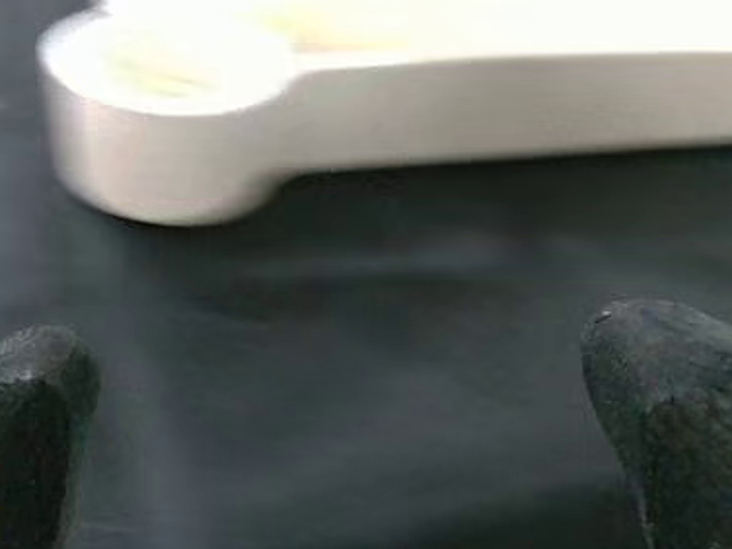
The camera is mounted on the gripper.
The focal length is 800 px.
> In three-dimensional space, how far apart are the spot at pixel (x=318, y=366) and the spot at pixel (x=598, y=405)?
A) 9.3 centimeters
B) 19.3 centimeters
A
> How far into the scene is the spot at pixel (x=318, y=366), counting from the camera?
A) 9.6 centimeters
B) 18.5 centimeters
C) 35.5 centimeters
B
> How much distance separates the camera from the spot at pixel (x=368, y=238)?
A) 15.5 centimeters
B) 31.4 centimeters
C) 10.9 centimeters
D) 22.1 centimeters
D
